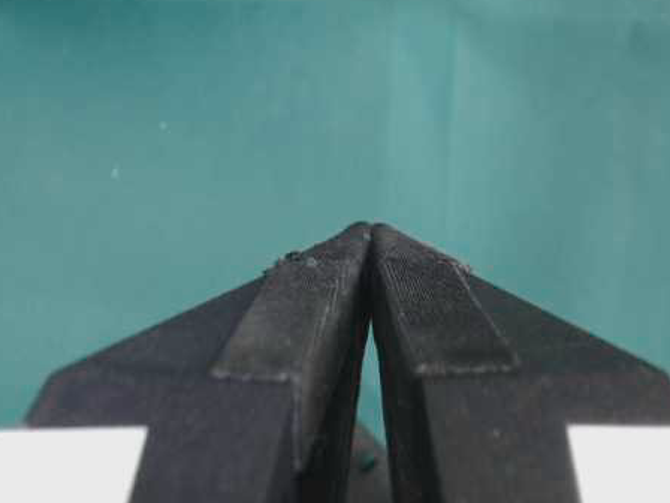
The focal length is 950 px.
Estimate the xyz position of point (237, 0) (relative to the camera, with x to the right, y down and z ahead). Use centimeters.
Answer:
(-4.6, -11.8, 44.4)

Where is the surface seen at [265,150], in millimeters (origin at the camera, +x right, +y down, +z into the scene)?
(-33, -48, 454)

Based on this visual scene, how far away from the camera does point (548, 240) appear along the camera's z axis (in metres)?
0.47

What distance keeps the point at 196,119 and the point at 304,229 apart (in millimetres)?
73

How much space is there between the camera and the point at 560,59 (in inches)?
17.99

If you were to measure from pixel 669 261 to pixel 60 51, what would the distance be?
313 millimetres

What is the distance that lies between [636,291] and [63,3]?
0.31m

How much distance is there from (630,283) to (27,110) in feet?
1.00

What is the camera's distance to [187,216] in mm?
456

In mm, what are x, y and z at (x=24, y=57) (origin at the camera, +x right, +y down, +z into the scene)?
(-144, -90, 441)

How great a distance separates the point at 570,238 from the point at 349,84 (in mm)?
133

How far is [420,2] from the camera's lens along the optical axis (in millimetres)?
449

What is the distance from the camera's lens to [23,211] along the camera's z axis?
45.0 cm

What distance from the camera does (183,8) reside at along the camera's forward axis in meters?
0.44

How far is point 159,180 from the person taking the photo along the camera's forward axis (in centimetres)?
45.3

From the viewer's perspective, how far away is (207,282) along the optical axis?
0.46 m

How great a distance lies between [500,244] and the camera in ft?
1.53

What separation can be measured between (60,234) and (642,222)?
0.930 ft
